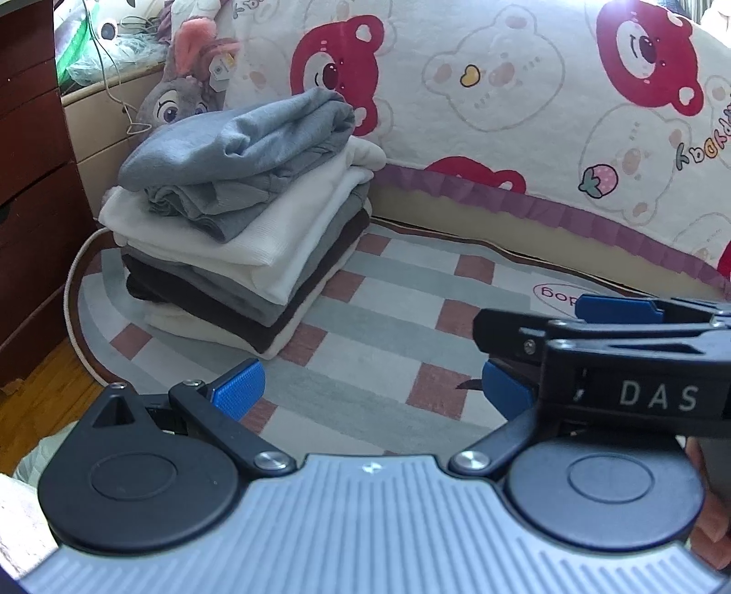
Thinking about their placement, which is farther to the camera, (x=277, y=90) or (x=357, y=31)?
(x=277, y=90)

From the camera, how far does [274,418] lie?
36.6cm

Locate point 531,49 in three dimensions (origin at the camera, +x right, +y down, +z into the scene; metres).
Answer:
(0.265, -0.387, 0.417)

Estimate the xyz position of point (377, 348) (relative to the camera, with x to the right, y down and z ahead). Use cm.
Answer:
(0.9, 8.3, 45.0)

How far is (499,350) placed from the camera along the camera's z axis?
123mm

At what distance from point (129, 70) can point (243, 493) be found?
95.8 centimetres

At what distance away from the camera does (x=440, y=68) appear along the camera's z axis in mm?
494

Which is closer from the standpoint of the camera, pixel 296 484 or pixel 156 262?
pixel 296 484

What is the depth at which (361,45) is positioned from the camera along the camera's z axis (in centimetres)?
51.8

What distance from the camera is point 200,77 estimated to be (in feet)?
1.955

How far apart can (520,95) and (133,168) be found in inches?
22.37

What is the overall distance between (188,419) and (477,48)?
24.15 inches

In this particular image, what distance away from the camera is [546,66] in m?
0.422

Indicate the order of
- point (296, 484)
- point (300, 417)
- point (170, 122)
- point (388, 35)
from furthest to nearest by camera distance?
point (170, 122) → point (388, 35) → point (300, 417) → point (296, 484)

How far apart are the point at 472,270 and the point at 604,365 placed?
0.536m

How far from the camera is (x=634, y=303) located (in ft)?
0.471

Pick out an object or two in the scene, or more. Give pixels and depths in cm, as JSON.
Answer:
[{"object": "rug", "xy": [392, 329], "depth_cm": 47.6}, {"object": "grey knit", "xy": [238, 151], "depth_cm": 26.0}]

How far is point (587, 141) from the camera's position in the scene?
1.509ft
